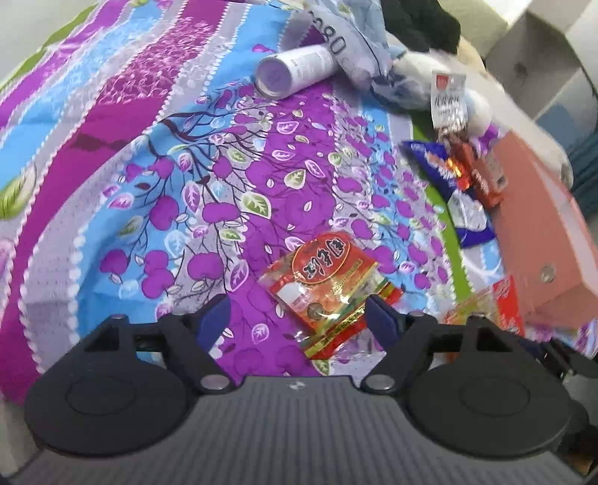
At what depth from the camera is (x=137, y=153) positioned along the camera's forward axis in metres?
0.17

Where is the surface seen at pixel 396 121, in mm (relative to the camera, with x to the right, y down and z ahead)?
(155, -180, 397)

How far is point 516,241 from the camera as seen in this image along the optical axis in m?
0.32

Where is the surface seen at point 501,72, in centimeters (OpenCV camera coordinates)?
(161.3, -128.8, 149.4)

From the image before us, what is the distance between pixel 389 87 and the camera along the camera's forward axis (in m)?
0.36

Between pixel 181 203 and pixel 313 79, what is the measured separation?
0.824 ft

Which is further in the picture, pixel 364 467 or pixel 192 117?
pixel 192 117

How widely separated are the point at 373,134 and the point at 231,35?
272 mm

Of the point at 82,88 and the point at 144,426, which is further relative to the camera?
the point at 82,88

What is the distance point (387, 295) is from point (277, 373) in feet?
0.34

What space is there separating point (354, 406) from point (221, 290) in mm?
136

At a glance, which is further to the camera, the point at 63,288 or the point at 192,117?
the point at 192,117

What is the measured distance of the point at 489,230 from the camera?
1.153ft

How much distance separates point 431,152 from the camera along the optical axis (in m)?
0.38

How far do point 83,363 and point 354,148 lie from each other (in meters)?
0.31

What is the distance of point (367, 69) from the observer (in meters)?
0.33

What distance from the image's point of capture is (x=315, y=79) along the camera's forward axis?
0.34 meters

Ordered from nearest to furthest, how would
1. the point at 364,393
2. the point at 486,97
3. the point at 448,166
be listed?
the point at 364,393, the point at 448,166, the point at 486,97

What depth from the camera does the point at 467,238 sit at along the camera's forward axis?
308mm

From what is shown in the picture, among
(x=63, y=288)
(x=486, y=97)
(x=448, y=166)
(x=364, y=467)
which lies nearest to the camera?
(x=364, y=467)

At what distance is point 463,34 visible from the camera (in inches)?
51.53

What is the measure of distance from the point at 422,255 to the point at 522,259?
19.9cm

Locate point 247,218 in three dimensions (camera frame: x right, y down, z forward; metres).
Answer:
(-0.037, -0.013, 0.206)
